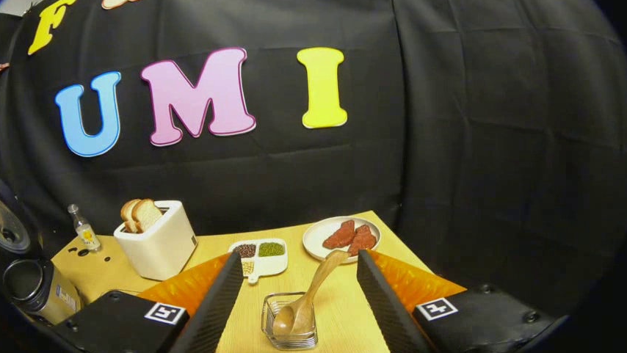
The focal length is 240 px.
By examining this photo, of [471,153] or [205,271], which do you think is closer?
[205,271]

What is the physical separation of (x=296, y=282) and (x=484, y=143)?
788mm

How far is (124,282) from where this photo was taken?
1.340ft

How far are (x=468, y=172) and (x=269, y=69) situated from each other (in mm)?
843

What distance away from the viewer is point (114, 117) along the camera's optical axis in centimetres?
56.5

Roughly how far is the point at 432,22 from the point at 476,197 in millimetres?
841

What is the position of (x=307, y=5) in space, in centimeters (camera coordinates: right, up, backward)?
(-0.7, 74.5, -68.4)

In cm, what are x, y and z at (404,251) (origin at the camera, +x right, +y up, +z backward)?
(22.5, -21.4, -52.5)

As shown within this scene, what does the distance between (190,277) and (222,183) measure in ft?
2.28

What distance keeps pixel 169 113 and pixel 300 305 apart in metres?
0.71

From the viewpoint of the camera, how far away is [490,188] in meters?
0.69

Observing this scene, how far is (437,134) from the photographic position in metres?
0.84

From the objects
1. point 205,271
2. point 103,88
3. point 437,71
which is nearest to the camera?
point 205,271

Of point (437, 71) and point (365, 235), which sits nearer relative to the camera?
point (365, 235)

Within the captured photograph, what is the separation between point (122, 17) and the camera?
437 millimetres

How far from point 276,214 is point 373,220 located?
0.35m

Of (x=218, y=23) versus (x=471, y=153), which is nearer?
(x=218, y=23)

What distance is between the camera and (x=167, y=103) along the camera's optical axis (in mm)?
623

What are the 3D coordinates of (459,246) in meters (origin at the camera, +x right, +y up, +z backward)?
(0.613, -0.351, -0.816)

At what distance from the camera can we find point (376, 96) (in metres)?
0.85

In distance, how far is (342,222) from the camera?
27.06 inches

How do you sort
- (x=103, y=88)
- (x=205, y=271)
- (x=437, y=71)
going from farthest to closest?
(x=437, y=71) > (x=103, y=88) > (x=205, y=271)

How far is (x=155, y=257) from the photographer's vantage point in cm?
42.3
